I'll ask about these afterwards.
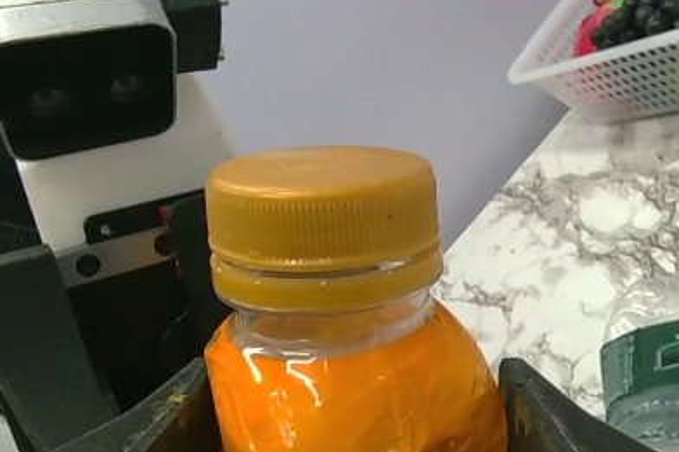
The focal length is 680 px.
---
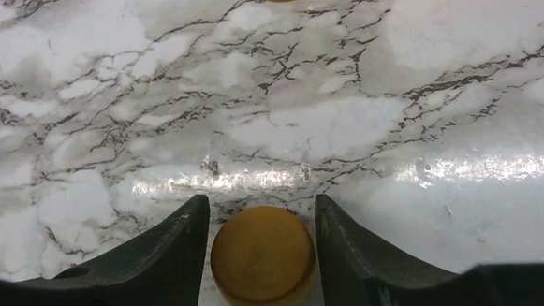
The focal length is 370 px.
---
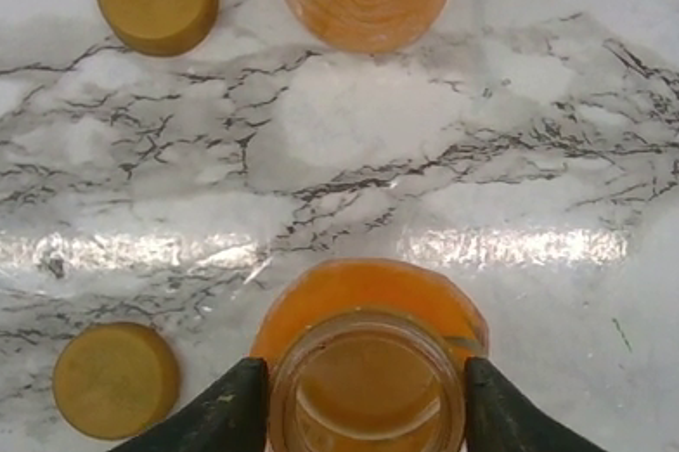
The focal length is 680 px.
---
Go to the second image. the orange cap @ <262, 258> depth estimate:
0.134 meters.
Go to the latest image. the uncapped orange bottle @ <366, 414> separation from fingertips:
0.008 meters.
